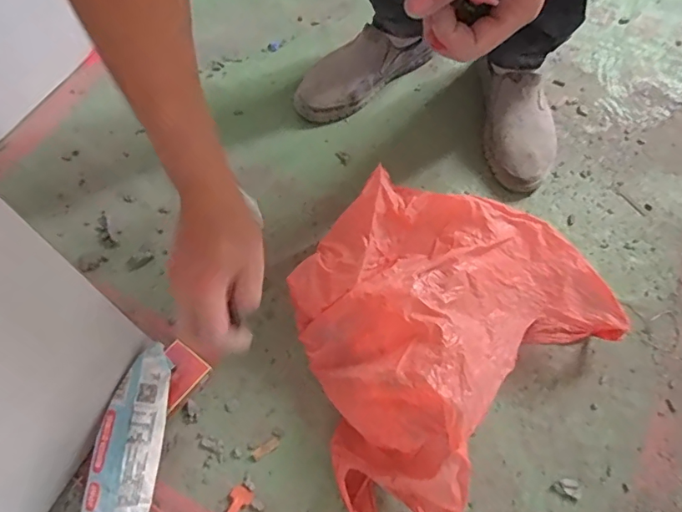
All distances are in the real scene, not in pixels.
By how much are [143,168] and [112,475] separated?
42.2 centimetres

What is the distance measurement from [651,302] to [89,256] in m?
0.742

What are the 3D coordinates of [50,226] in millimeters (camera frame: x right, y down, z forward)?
(-396, -39, 653)

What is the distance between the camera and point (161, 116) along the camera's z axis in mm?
382

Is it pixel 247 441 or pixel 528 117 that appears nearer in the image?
pixel 247 441

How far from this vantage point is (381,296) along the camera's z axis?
19.76 inches

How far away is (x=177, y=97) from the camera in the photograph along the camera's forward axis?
0.387 meters

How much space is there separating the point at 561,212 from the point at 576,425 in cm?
29.7

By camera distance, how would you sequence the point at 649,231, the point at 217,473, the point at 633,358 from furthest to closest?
the point at 649,231 → the point at 633,358 → the point at 217,473

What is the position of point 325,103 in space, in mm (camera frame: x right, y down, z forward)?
(-25, -229, 739)

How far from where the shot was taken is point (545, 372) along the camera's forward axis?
588mm

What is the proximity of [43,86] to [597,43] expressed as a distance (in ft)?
3.029

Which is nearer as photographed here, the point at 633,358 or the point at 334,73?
the point at 633,358

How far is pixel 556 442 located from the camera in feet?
1.790

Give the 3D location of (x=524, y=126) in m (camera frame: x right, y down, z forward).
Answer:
(0.261, -0.183, 0.695)

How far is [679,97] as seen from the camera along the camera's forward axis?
2.657 ft

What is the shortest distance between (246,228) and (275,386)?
0.736 feet

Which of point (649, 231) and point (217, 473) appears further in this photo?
point (649, 231)

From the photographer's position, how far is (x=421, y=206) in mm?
542

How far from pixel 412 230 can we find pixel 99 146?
19.52 inches

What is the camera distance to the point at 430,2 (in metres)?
0.358

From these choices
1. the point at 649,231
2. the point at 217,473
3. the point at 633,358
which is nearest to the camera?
the point at 217,473

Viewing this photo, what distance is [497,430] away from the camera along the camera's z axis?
22.05 inches
